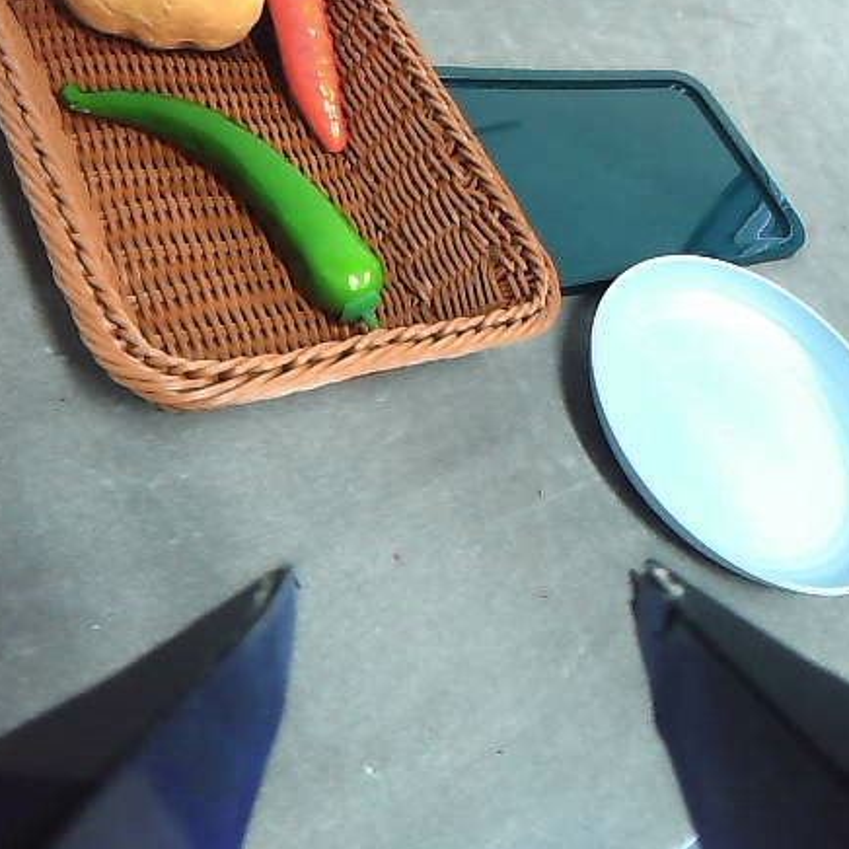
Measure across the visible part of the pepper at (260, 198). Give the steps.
True size: about 14.3 cm
Edges: (122, 89), (379, 292)
Apparent size = sqrt((379 - 122)^2 + (292 - 89)^2) = 328 px
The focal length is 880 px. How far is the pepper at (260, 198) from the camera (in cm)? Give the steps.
Distance from the camera = focal length * true size / apparent size = 880 * 14.3 / 328 = 38.4 cm
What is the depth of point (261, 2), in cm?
42.1
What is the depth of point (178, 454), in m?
0.336
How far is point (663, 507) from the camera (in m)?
0.401
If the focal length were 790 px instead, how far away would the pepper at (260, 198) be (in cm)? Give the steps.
Distance from the camera = focal length * true size / apparent size = 790 * 14.3 / 328 = 34.4 cm
